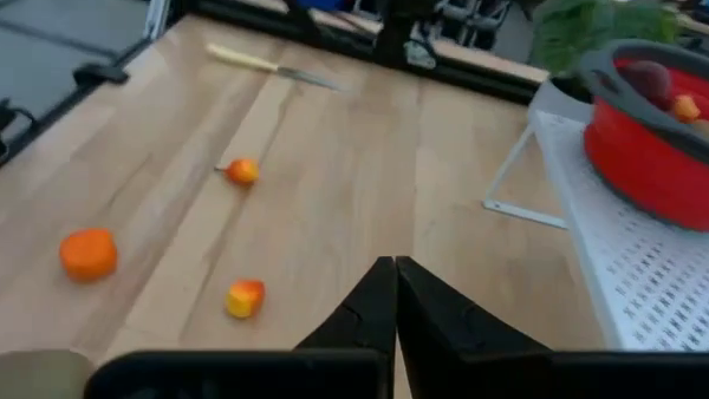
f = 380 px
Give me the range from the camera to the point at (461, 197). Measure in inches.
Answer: Estimated at 19.0 inches.
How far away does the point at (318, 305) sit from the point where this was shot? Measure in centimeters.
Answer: I'd say 33.9 centimeters.
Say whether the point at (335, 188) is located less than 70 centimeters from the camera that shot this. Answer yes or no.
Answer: Yes
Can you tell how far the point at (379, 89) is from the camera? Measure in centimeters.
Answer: It's roughly 62.2 centimeters from the lens.
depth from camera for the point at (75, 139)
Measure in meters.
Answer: That's 0.409 meters.
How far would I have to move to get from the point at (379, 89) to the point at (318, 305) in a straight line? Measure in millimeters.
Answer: Just about 401 millimeters.
